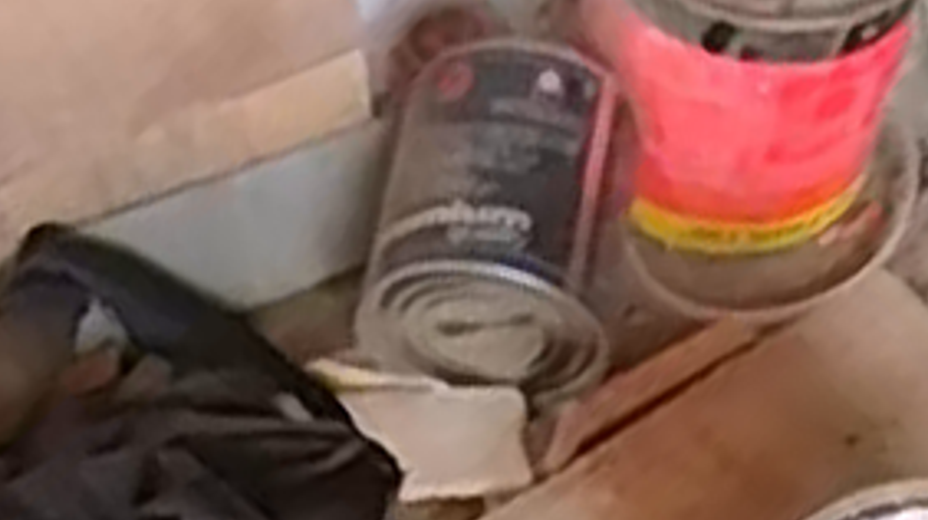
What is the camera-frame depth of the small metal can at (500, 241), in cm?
95.2
